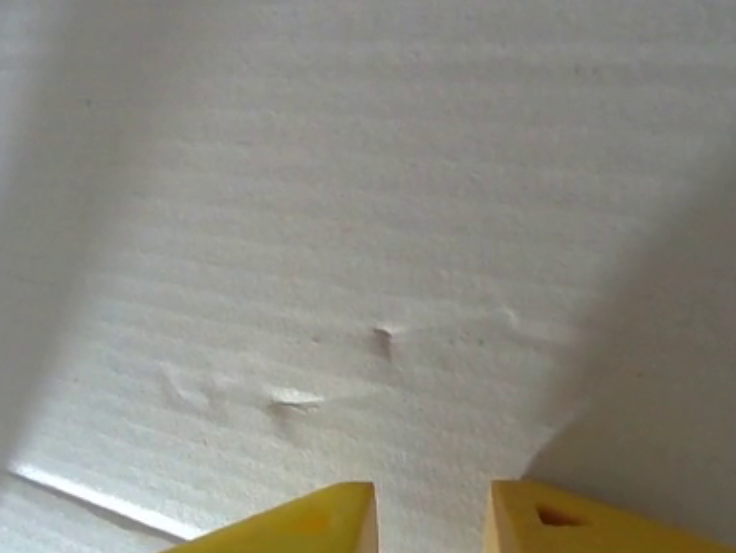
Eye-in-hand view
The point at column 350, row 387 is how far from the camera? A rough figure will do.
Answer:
0.10 metres
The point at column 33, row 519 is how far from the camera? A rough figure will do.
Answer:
0.15 metres
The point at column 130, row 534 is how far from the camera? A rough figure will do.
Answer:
0.13 metres
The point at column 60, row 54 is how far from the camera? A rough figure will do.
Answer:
0.11 metres
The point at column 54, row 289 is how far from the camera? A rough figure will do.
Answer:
0.13 metres
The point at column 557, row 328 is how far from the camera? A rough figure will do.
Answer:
0.08 metres
